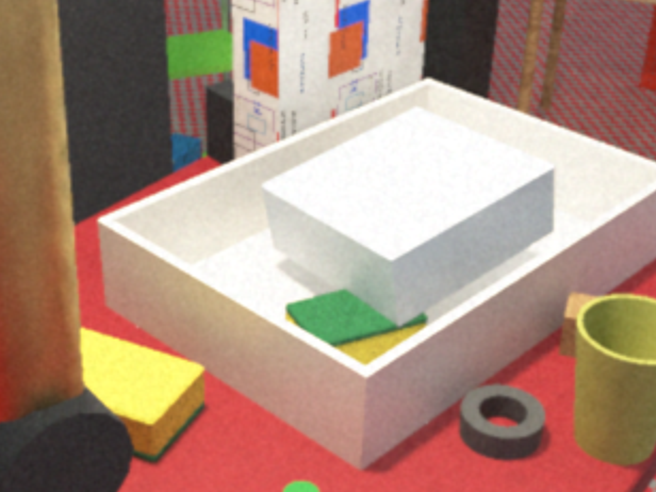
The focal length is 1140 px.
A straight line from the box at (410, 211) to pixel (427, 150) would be 8.8 cm long.
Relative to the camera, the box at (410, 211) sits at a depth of 80.4 cm.
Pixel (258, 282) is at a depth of 89.2 cm.
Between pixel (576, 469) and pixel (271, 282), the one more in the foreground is pixel (576, 469).
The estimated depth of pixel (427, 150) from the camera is 87.4 cm.
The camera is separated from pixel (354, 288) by 81.5 cm.
